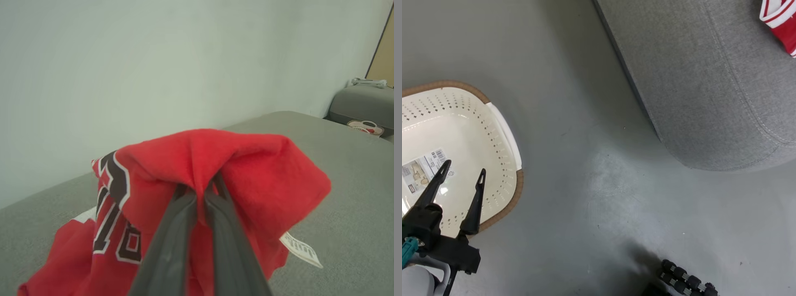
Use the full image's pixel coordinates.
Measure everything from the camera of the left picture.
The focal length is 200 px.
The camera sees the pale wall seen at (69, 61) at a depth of 14 inches.
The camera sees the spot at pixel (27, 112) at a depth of 13 inches.
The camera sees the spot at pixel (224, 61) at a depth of 22 inches.
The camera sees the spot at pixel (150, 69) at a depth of 17 inches.
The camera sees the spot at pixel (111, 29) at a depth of 14 inches.
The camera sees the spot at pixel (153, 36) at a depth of 16 inches.
